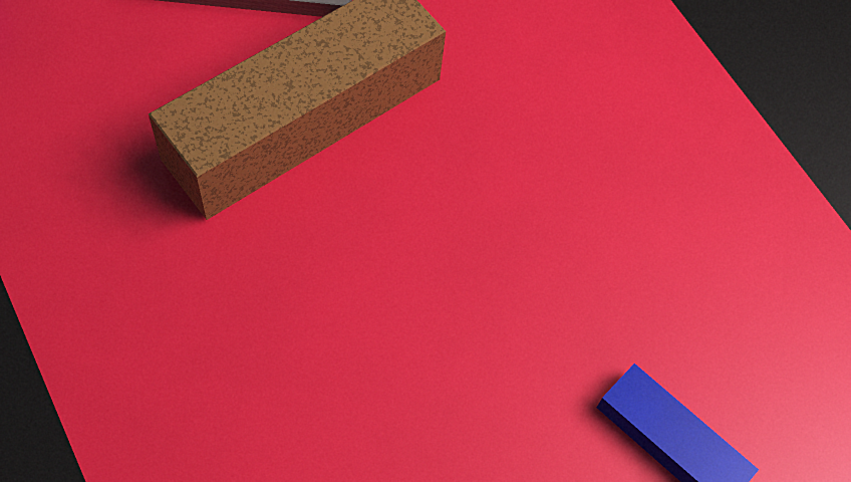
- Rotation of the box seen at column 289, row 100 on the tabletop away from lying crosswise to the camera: 38 deg
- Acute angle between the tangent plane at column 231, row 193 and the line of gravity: 0 deg
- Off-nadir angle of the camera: 27 deg
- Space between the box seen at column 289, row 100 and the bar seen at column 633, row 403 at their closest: 18 centimeters
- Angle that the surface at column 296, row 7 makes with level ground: 90 deg
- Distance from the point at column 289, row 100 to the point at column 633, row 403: 21 centimeters
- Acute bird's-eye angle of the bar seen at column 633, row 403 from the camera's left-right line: 43 deg
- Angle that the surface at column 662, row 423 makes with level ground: 0 deg
